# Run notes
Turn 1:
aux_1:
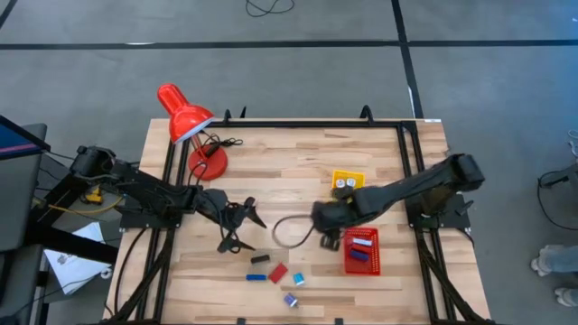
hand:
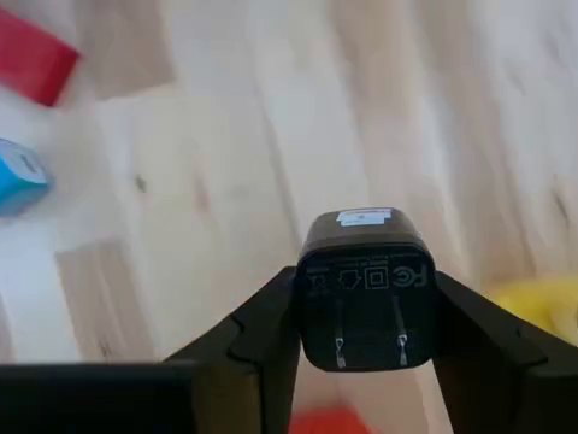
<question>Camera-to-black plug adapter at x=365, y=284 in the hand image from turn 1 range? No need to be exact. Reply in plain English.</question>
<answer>It's roughly 9 centimetres from the lens.</answer>
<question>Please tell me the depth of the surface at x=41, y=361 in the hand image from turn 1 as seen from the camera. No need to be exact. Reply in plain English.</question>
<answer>It's roughly 23 centimetres from the lens.</answer>
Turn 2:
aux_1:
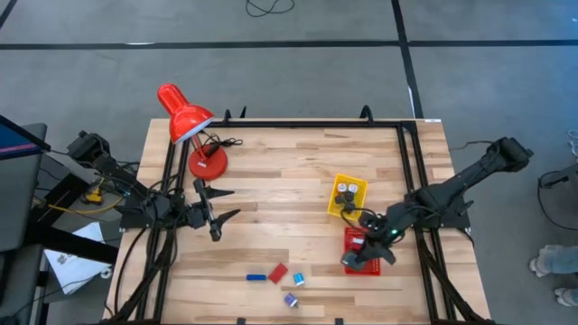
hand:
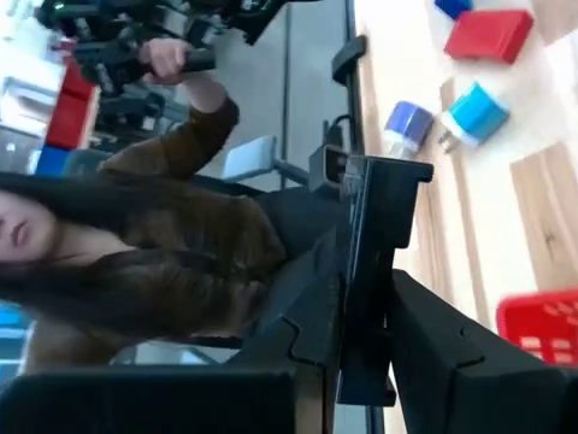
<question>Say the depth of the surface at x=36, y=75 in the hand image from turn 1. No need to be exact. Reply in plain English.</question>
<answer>Somewhere near 21 centimetres.</answer>
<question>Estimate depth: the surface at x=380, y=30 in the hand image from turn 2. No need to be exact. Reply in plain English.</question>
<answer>I'd say 43 centimetres.</answer>
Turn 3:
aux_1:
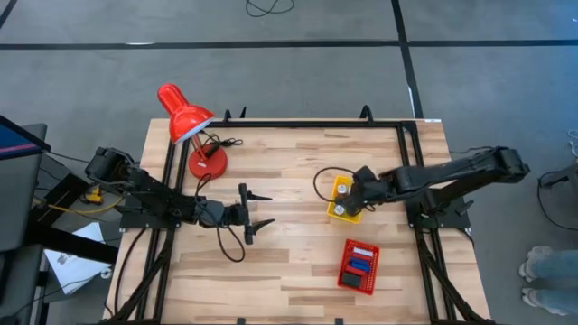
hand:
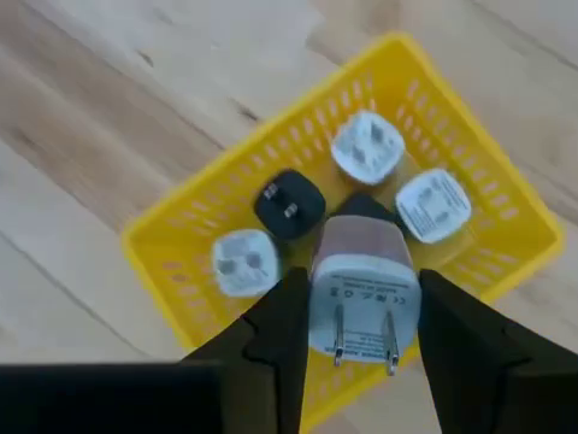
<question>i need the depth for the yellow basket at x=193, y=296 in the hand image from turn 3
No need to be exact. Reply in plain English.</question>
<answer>Somewhere near 18 centimetres.</answer>
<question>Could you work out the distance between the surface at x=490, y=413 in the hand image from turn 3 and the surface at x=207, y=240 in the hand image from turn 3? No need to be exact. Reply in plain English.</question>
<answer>Just about 16 centimetres.</answer>
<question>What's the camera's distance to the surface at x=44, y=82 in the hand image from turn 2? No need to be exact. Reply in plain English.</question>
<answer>It's about 351 centimetres away.</answer>
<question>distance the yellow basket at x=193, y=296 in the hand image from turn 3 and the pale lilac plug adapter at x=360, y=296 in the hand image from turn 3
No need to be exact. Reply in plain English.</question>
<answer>That's roughly 11 centimetres.</answer>
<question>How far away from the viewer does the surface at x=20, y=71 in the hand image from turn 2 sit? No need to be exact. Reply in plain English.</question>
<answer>It's 347 centimetres away.</answer>
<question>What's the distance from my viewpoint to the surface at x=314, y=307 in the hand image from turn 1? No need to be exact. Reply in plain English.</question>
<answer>Around 9 centimetres.</answer>
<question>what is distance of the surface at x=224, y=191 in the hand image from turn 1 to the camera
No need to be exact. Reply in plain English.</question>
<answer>Its depth is about 22 centimetres.</answer>
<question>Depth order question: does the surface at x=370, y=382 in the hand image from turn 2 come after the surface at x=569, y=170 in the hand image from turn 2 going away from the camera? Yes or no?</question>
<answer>no</answer>
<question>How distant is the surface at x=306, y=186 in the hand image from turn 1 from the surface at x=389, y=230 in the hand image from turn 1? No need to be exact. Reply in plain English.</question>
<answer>I'd say 12 centimetres.</answer>
